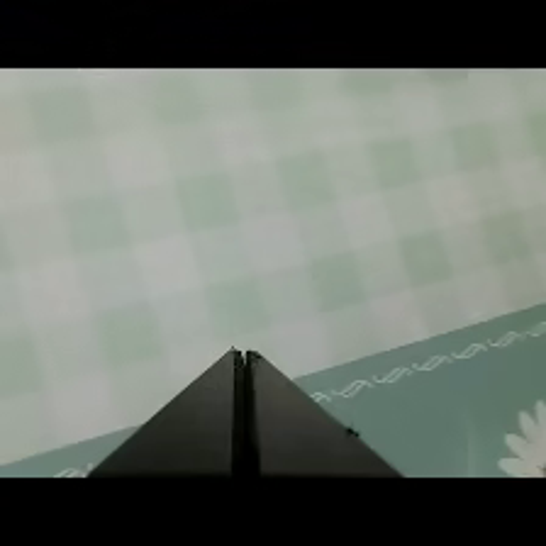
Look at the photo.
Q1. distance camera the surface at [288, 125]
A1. 44cm

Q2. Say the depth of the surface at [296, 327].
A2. 41cm

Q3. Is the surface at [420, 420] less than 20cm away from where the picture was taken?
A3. No

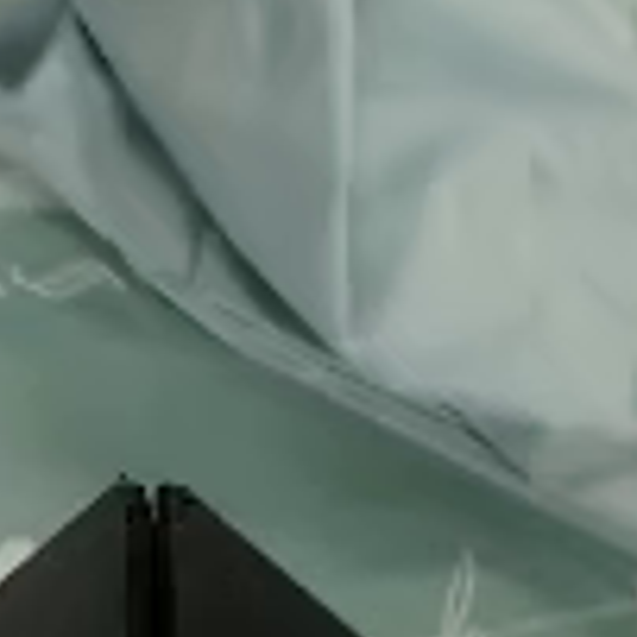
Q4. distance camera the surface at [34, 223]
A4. 38cm

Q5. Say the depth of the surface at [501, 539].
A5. 47cm

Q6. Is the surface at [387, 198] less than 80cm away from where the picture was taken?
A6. Yes

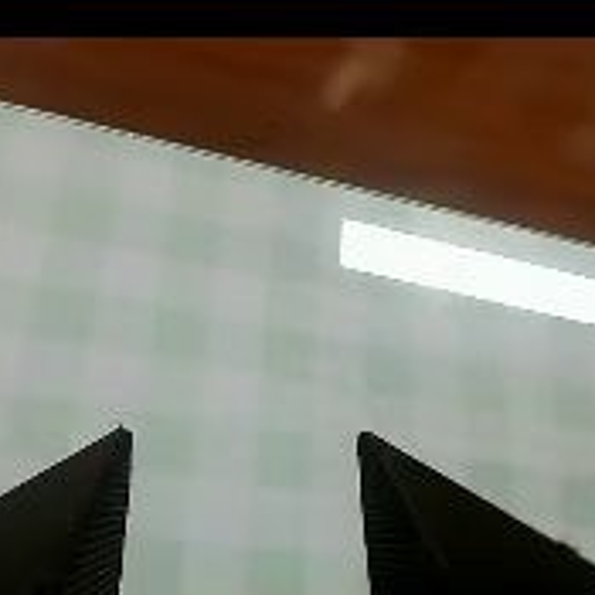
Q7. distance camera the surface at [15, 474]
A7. 46cm

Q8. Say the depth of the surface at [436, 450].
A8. 57cm

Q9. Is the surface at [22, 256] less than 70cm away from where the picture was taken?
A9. Yes

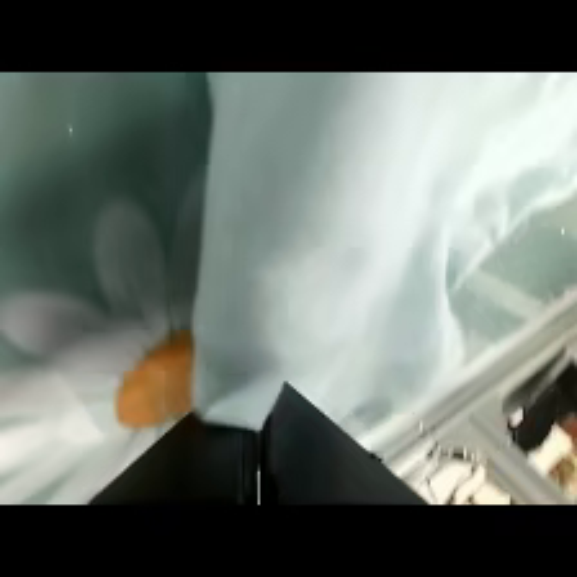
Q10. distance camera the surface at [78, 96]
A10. 10cm

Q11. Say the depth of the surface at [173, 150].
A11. 12cm

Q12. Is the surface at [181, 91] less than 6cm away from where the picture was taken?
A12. No

